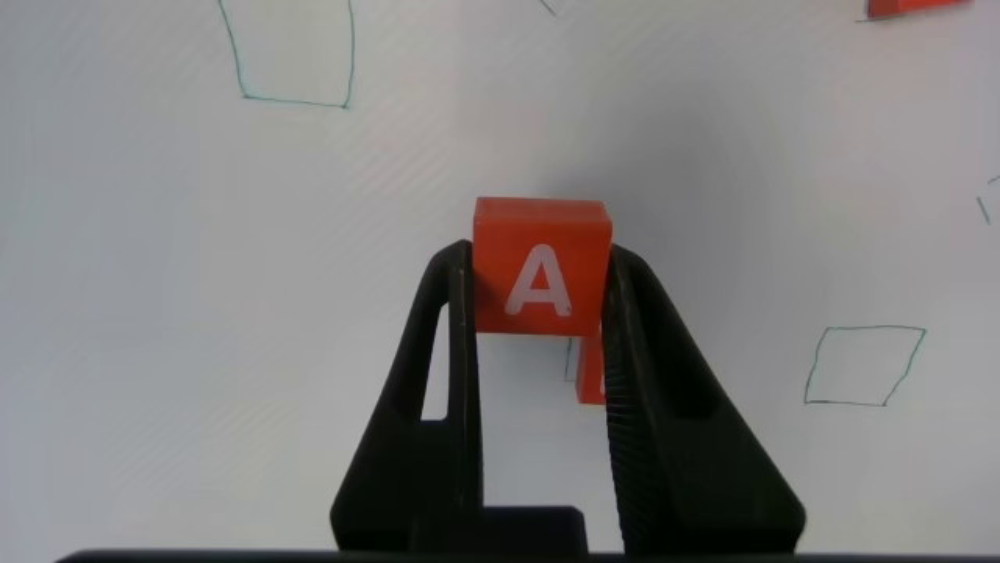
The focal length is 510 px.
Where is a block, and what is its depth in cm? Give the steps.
Location: (539, 236)
Endpoints: (474, 264), (605, 269)
Span in pixels = √((605 - 474)² + (269 - 264)²) = 131 px
Actual span ≈ 2.9 cm
Distance from the camera = focal length × actual span / span in pixels = 510 × 2.9 / 131 = 11.3 cm
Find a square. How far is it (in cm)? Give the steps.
Location: (863, 362)
Endpoints: (813, 365), (911, 365)
Span in pixels = 911 - 813 = 98 px
Actual span ≈ 4.3 cm
Distance from the camera = focal length × actual span / span in pixels = 510 × 4.3 / 98 = 22.4 cm
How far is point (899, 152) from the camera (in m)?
0.187
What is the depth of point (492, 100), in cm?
18.6
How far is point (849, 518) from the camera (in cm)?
25.5
